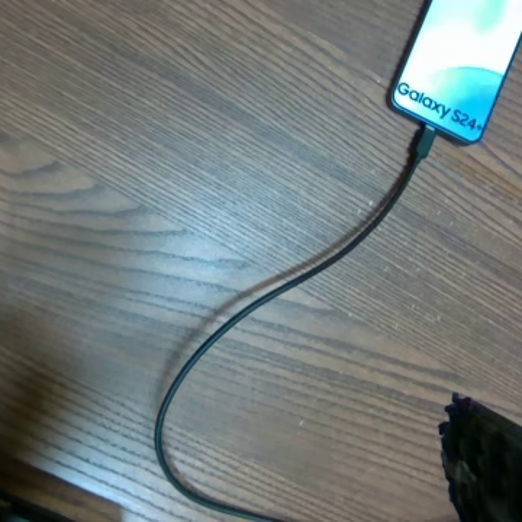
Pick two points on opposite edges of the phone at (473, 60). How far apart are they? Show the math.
True size ≈ 7.3 cm
Endpoints: (415, 38), (506, 74)
Size in the image = √((506 - 415)² + (74 - 38)²) = 98 px
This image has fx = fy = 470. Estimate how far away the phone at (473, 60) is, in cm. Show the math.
Distance from the camera = focal length · true size / size in the image = 470 · 7.3 / 98 = 35.0 cm
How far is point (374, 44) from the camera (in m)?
0.334
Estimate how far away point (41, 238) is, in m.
0.305
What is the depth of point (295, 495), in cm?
32.9
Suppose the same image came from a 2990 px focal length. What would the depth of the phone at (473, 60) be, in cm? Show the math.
Distance from the camera = focal length · true size / size in the image = 2990 · 7.3 / 98 = 222.7 cm
